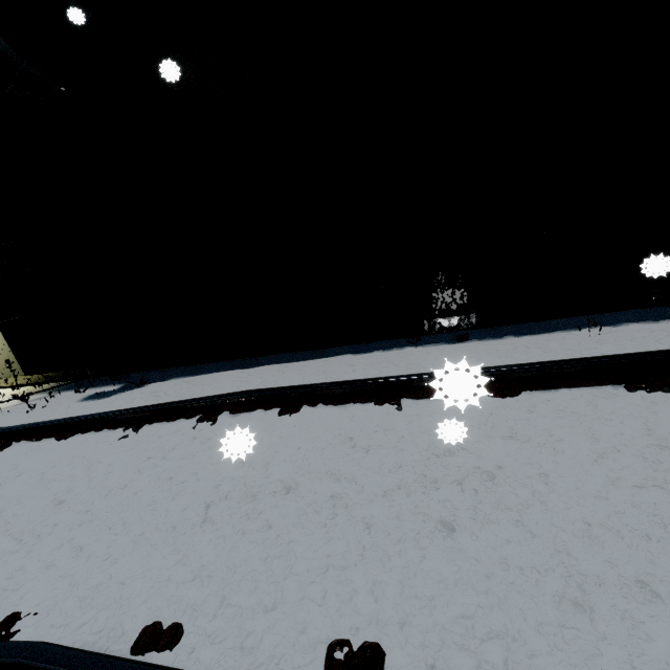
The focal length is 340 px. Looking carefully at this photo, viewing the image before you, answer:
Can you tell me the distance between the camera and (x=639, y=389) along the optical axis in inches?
89.2

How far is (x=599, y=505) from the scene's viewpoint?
1571 mm

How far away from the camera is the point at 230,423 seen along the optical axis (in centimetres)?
310

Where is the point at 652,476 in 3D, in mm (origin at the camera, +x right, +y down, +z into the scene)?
(1565, 699, 1650)

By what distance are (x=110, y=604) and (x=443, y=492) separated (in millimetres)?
1726

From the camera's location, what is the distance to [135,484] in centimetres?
251

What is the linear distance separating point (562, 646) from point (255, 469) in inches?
72.6

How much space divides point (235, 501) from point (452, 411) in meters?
1.64

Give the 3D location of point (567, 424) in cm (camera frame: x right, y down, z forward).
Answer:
(148, 57, 213)

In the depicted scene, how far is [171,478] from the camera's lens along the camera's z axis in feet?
8.16

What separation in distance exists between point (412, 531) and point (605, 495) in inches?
37.0

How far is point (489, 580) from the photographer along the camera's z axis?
1.34 meters

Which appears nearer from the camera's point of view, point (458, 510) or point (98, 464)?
point (458, 510)

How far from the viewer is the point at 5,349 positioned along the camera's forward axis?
8.30m

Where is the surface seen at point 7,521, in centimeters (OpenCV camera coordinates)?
(-238, 136, 244)

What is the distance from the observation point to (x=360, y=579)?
1.46m

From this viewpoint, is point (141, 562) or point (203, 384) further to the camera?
point (203, 384)

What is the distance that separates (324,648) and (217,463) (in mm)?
1564

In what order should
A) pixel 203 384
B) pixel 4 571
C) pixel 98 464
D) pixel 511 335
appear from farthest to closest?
pixel 203 384, pixel 511 335, pixel 98 464, pixel 4 571

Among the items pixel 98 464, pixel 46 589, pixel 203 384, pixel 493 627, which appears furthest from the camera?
pixel 203 384

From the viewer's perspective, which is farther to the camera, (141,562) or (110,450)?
(110,450)

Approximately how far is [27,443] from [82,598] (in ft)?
9.52

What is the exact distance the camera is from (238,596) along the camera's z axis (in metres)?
1.51
